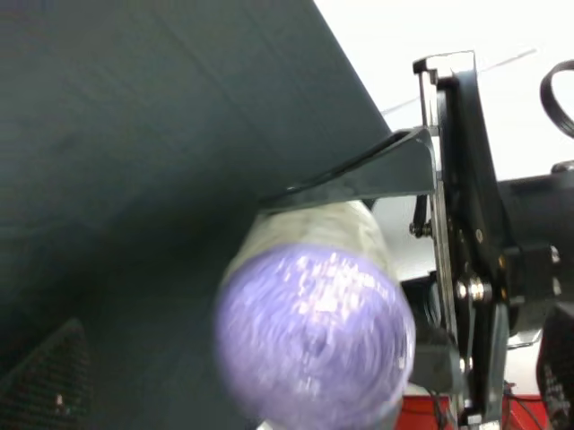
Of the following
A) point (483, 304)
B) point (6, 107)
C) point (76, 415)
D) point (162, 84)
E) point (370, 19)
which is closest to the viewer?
point (76, 415)

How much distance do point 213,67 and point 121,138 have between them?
0.415 ft

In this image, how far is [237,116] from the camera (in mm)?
514

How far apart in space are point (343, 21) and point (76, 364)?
565 mm

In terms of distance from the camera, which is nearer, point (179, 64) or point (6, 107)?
point (6, 107)

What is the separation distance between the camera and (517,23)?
1.716 feet

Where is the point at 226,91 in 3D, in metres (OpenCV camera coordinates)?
(-0.061, -0.119, 0.510)

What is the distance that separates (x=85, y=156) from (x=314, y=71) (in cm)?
30.0

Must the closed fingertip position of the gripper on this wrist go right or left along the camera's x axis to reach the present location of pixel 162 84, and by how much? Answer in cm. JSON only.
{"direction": "left", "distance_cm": 11.2}

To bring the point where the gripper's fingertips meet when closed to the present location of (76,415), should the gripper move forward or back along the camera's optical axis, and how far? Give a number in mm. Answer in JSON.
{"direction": "back", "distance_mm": 37}

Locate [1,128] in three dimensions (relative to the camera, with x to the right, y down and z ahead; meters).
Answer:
(-0.195, -0.061, 0.369)

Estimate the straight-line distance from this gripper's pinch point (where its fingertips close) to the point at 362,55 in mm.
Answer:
539

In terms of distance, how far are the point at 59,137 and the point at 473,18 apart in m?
0.399

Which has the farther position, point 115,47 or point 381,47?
point 381,47

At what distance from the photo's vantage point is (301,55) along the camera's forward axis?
0.599 m

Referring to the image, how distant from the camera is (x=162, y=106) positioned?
0.457 metres

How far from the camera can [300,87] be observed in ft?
1.934

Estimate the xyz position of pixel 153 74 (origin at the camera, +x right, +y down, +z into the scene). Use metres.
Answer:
(-0.115, -0.120, 0.456)

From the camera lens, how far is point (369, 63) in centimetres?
61.4

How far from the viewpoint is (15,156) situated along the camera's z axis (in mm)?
369

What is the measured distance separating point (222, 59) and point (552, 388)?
0.469m

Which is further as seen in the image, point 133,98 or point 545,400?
point 133,98

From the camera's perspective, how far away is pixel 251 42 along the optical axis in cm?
54.4

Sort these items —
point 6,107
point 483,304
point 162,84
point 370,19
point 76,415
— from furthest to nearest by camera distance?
point 370,19 → point 162,84 → point 6,107 → point 483,304 → point 76,415

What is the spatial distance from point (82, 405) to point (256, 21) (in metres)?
0.517

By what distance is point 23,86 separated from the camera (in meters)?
0.384

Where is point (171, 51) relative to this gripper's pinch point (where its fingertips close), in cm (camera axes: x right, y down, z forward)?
(-10.7, -17.4, 34.8)
